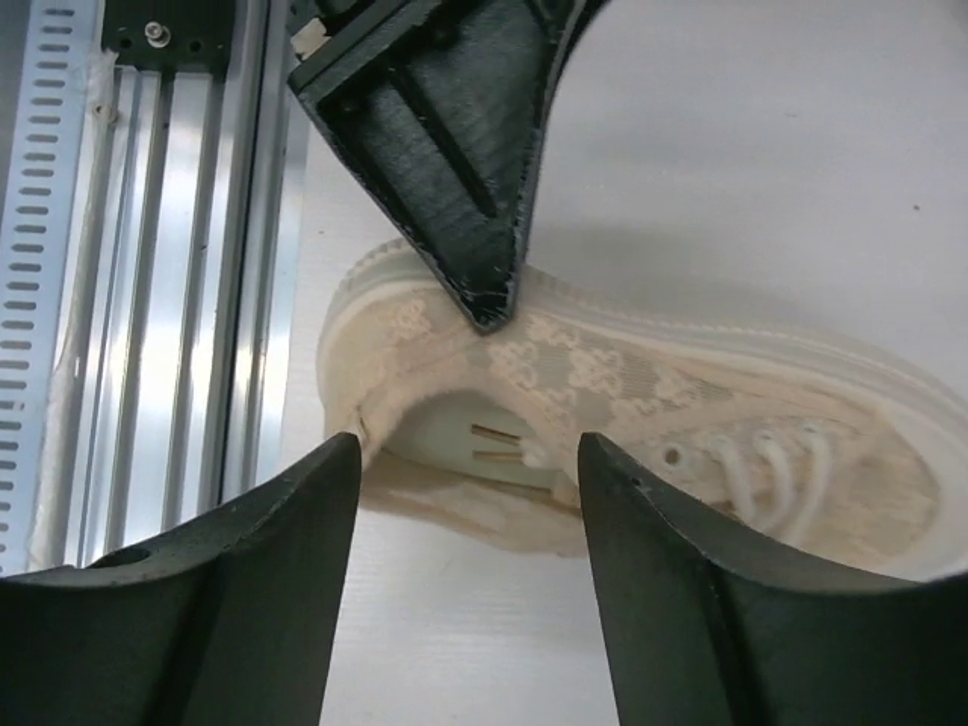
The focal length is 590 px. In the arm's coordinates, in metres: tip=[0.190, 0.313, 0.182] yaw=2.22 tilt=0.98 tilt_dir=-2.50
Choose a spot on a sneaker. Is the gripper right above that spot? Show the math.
Sneaker: at (693, 386)
Where the gripper would land: (469, 445)
Gap right in the picture ≈ 0.068 m
Gap up in the picture ≈ 0.018 m
Picture right, in the arm's axes = (cos(yaw), sin(yaw)) = (cos(2.22), sin(2.22)) = (-0.605, 0.797)
Picture up, in the arm's axes = (-sin(yaw), cos(yaw)) = (-0.797, -0.605)
Move = gap right × picture right + gap up × picture up = 0.068 × (-0.605, 0.797) + 0.018 × (-0.797, -0.605) = (-0.055, 0.043) m
Goal = tip + move = (0.190, 0.313) + (-0.055, 0.043) = (0.135, 0.356) m
Length of the move = √((-0.055)² + 0.043²) = 0.070 m
Lined up (within 0.02 m)? 0.070 ≥ 0.02, so no
